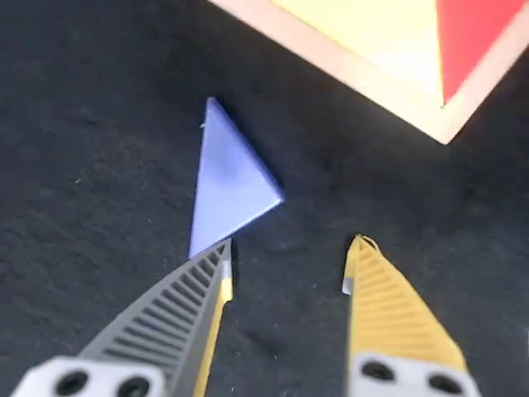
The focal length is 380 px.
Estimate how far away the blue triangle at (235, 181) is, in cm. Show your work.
Actual span ≈ 3.1 cm
Endpoints: (197, 177), (278, 186)
Span in the image = √((278 − 197)² + (186 − 177)²) = 81 px
Depth = focal length × actual span ÷ span in the image = 380 × 3.1 ÷ 81 = 14.5 cm
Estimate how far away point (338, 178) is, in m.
0.150
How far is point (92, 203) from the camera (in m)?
0.160
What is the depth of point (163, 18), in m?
0.131
